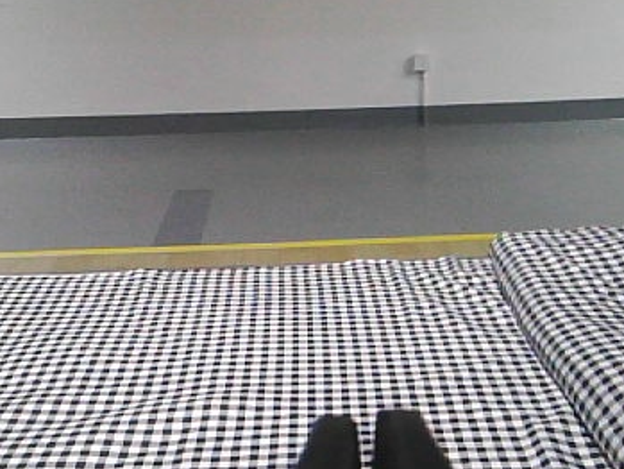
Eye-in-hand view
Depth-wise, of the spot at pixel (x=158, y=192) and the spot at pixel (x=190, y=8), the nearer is the spot at pixel (x=158, y=192).
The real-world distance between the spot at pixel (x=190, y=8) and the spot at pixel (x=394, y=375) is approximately 3.61 m.
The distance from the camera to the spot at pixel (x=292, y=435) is 1.00 m.
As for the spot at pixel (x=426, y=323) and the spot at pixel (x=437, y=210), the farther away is the spot at pixel (x=437, y=210).
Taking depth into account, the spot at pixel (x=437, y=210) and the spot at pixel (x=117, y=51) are 2.02 m apart.
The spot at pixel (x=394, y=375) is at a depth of 1.12 m.
